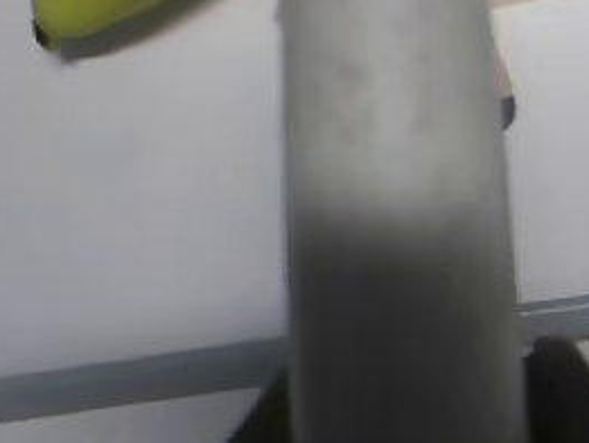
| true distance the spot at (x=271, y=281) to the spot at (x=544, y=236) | 5.0cm. |
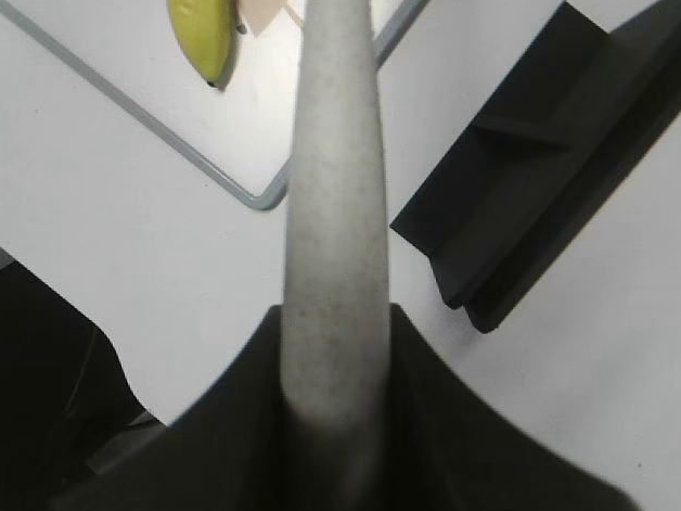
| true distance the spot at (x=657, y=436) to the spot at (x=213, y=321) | 27.8cm. |
